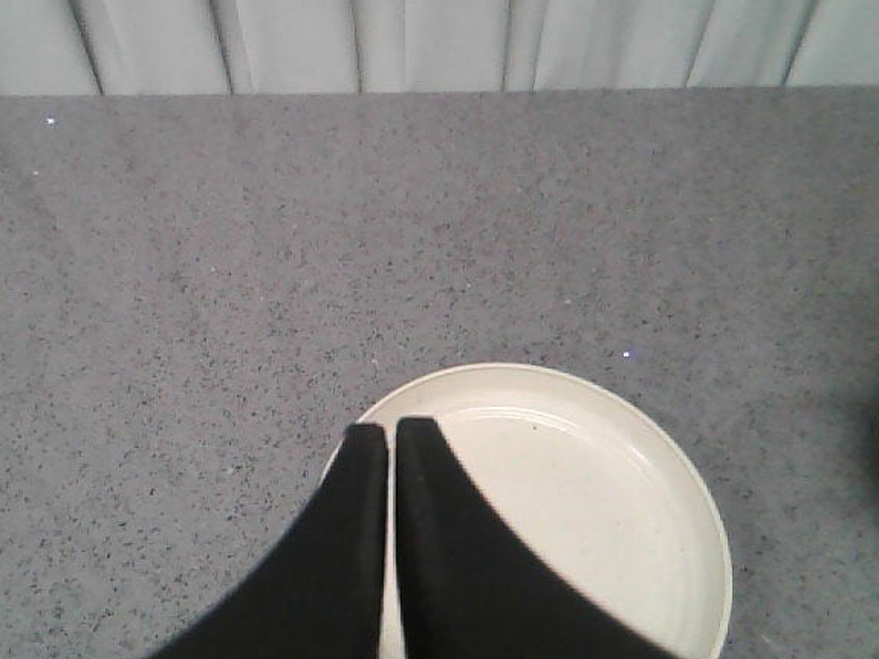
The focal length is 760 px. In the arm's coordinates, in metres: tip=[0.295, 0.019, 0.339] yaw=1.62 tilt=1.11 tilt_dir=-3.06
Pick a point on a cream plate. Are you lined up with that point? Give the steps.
Cream plate: pixel (604, 514)
Where the gripper would land if it went straight down: below the image
Error right in the image ~ 0.098 m
Error up in the image ~ 0.109 m
Image right, in the arm's axes = (cos(yaw), sin(yaw)) = (cos(1.62), sin(1.62)) = (-0.049, 0.999)
Image up, in the arm's axes = (-sin(yaw), cos(yaw)) = (-0.999, -0.049)
Move = error right * image right + error up * image up = 0.098 * (-0.049, 0.999) + 0.109 * (-0.999, -0.049) = (-0.114, 0.093) m
Goal = tip + move = (0.295, 0.019) + (-0.114, 0.093) = (0.181, 0.112) m
Distance to move = sqrt((-0.114)**2 + 0.093**2) = 0.147 m
Lined up (within 0.02 m)? 0.147 >= 0.02, so no
